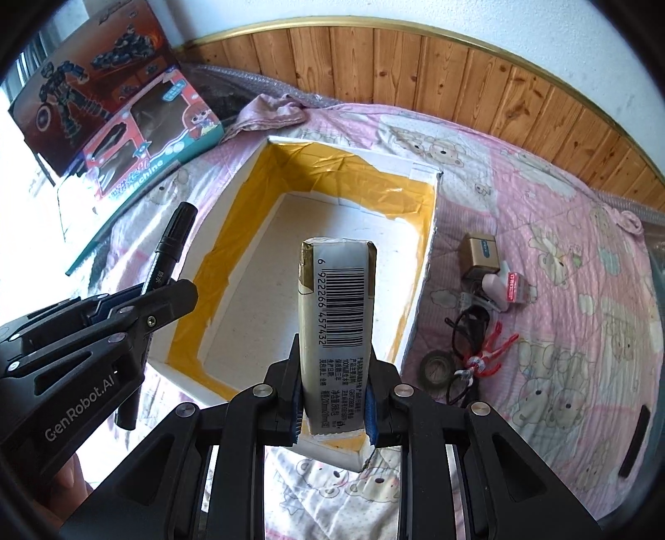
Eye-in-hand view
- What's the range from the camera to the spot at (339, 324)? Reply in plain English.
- Judging by eye, the spot at (339, 324) is 0.080 m from the camera.
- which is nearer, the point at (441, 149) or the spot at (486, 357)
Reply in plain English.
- Of the point at (441, 149) and the spot at (486, 357), nearest the camera position is the spot at (486, 357).
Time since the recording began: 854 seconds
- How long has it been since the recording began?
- 854 seconds
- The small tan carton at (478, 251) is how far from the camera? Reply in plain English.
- The range from the camera to the small tan carton at (478, 251) is 0.278 m.
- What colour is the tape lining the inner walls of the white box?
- The tape is yellow-orange.
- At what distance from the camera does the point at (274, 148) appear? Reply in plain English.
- In camera coordinates, the point at (274, 148) has a depth of 0.292 m.
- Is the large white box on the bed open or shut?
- It is open.
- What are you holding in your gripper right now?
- I'm holding a small white pack with a barcode on its end.
